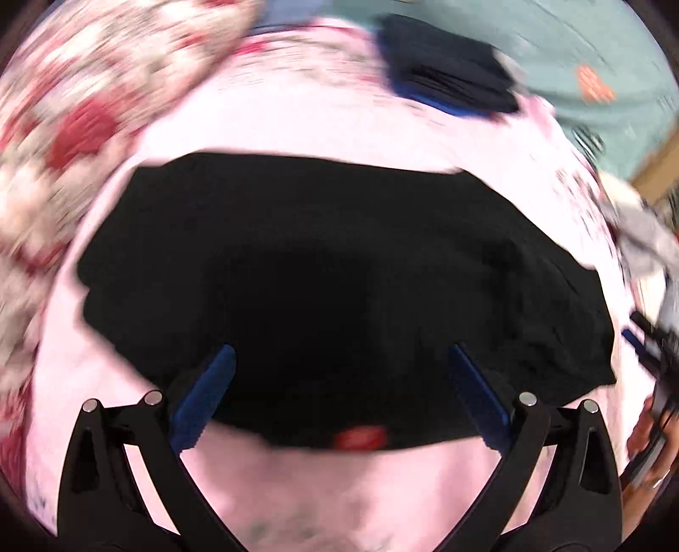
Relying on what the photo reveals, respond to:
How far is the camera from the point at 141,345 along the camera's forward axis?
0.102 meters

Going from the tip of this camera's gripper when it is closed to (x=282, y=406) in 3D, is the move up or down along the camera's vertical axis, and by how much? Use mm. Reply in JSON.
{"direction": "down", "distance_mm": 34}

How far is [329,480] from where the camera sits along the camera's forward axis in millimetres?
108

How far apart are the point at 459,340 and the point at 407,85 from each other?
318 millimetres

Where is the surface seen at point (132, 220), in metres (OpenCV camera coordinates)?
(-0.136, -0.034, 0.130)

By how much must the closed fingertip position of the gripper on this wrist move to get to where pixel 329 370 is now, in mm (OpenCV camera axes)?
(-5, 17, 0)

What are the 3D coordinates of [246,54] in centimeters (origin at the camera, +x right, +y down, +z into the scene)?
(-14.0, -32.9, 27.6)

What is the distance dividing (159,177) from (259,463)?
0.654ft

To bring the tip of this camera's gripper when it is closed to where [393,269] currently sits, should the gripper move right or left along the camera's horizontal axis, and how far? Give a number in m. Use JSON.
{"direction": "right", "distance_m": 0.036}

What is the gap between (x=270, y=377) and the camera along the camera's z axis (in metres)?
0.121

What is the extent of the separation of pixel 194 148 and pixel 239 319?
6.70 inches

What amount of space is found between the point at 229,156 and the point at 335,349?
160 mm

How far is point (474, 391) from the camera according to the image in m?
0.078

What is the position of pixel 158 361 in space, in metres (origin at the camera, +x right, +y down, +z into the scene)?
(-0.091, 0.045, 0.103)

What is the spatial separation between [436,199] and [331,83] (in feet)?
0.697

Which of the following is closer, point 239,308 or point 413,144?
point 239,308

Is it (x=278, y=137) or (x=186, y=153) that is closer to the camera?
(x=186, y=153)

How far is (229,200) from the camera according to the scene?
16.1 cm

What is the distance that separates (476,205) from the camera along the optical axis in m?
0.226

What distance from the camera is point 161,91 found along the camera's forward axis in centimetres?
16.9

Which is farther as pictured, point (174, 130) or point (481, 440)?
point (174, 130)

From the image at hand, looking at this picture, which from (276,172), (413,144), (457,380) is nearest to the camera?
(457,380)

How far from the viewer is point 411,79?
26.4 centimetres

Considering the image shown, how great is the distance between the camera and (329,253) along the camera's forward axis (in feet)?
0.537

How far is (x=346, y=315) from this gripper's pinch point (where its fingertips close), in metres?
0.020

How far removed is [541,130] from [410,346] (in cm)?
59.3

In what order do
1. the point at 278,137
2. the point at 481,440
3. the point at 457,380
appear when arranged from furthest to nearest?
1. the point at 278,137
2. the point at 481,440
3. the point at 457,380
